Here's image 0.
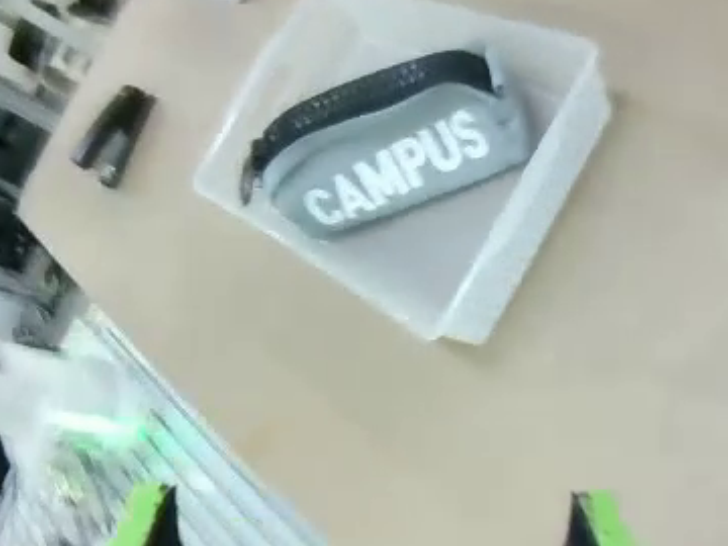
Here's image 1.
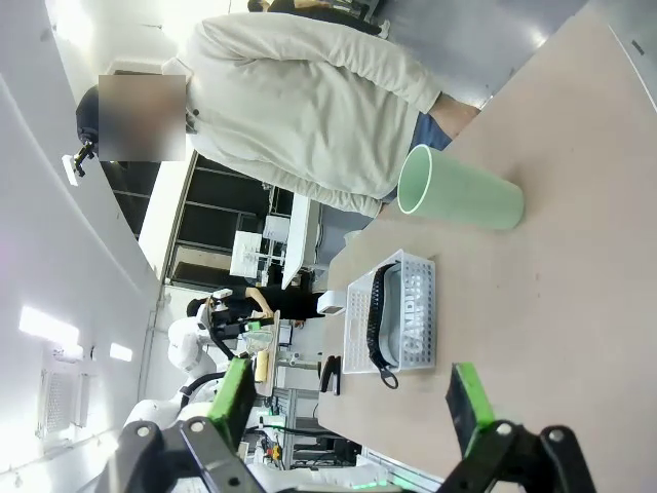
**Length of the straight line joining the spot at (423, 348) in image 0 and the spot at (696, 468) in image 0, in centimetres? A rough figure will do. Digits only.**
21

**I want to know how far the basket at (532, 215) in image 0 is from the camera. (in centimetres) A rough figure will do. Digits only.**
46

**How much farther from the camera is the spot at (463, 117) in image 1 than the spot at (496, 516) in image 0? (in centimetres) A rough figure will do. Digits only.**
24

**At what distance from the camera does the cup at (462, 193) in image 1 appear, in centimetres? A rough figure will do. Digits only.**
42

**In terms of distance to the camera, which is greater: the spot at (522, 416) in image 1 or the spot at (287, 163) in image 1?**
spot at (287, 163) in image 1

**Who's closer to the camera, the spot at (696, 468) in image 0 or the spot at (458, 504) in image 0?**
spot at (696, 468) in image 0

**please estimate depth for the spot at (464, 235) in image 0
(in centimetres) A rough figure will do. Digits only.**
53

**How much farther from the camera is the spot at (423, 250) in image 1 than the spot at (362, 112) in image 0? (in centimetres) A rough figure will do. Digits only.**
19

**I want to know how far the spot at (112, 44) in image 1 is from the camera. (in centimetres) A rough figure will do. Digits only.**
294

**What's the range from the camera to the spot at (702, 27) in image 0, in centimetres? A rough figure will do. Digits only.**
47

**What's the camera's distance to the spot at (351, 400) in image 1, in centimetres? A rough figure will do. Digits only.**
94

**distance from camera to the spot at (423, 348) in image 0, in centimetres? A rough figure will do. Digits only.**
53

